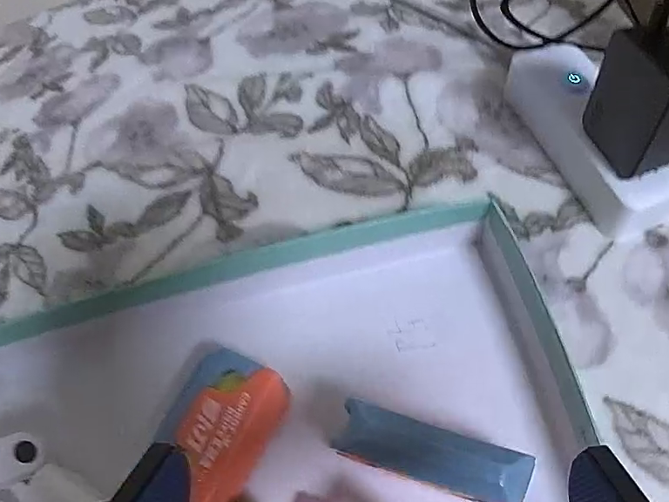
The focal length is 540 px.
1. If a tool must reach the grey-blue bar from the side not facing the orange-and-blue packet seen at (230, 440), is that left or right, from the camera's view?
right
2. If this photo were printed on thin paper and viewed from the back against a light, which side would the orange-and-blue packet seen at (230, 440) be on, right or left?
right
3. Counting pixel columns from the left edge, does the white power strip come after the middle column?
yes
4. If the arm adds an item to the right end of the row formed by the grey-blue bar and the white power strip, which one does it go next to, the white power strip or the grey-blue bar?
the white power strip
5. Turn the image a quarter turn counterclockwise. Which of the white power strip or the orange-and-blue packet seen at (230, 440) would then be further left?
the white power strip
